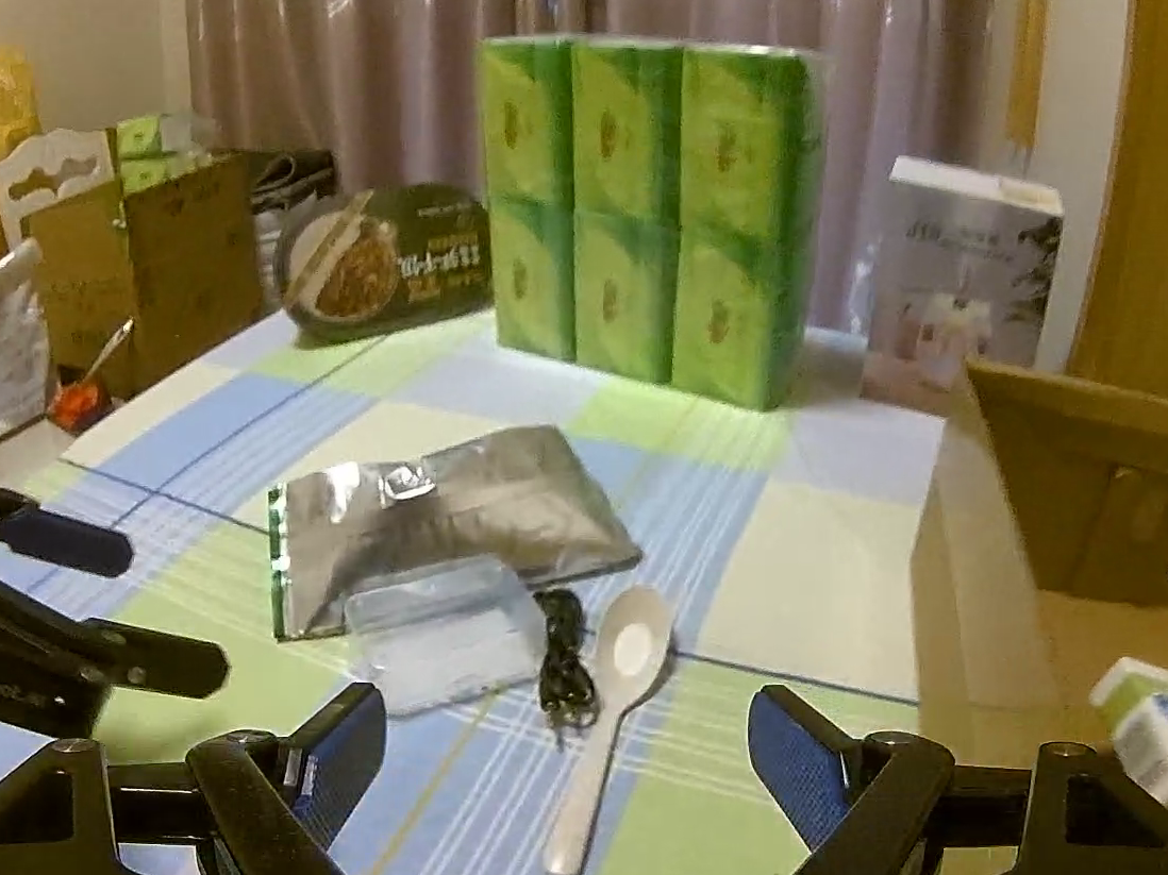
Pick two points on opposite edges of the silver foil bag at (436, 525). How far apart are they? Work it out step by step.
True size: about 17.6 cm
Edge pixels: (272, 563), (600, 489)
Size in pixels = sqrt((600 - 272)^2 + (563 - 489)^2) = 336 px
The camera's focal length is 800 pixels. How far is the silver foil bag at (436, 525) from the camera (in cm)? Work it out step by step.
Distance = focal length * true size / size in pixels = 800 * 17.6 / 336 = 41.9 cm
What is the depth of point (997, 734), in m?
0.203
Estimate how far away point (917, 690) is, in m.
0.339
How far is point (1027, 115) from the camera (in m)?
0.799
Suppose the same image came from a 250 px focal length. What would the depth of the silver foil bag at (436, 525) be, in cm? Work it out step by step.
Distance = focal length * true size / size in pixels = 250 * 17.6 / 336 = 13.1 cm
